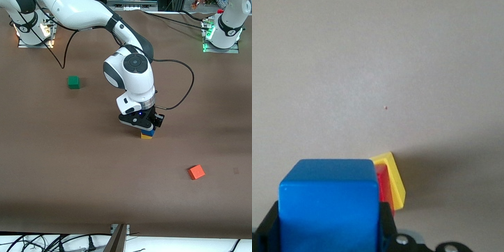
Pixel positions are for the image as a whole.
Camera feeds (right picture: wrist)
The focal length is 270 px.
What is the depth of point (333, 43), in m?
0.315
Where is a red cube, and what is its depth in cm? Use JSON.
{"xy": [385, 186], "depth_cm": 23.1}
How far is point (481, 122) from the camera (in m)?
0.277
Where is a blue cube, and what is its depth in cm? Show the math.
Location: (328, 215)
Edges: (279, 217), (379, 217)
Span in pixels = 379 − 279 = 100 px
Real span ≈ 5.1 cm
Depth = focal length × real span / span in pixels = 270 × 5.1 / 100 = 13.8 cm
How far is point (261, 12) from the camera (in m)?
0.338
